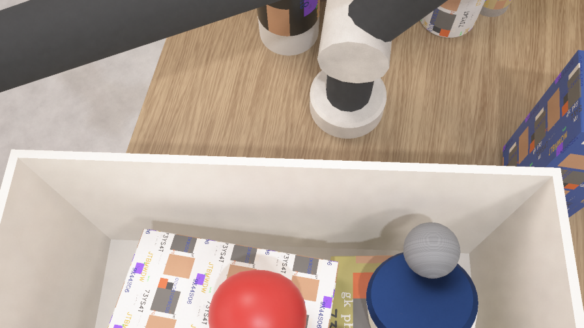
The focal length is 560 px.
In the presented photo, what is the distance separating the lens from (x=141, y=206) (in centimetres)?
50.0

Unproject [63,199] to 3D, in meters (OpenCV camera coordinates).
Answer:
(-0.200, 0.031, 0.488)

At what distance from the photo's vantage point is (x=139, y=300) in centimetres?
44.8

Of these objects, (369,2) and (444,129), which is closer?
(369,2)

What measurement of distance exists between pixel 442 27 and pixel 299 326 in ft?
1.485

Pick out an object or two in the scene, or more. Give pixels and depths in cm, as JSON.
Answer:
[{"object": "ball", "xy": [431, 250], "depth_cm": 41.0}, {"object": "box", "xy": [556, 133], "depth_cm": 49.0}]

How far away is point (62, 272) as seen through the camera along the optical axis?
49.2cm

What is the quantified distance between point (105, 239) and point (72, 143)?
1.194m

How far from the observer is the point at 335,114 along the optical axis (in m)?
0.629

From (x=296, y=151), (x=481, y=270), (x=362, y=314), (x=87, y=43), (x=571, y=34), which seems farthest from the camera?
(x=571, y=34)

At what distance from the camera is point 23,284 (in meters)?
0.424

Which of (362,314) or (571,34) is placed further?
(571,34)

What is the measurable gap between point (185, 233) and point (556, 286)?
1.145 ft

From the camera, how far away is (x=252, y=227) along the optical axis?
1.783 ft

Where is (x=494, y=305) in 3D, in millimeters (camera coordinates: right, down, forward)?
(185, 130, 510)

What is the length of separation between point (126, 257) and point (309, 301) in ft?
0.811

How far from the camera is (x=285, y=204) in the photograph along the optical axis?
0.478 m

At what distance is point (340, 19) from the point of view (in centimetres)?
50.9
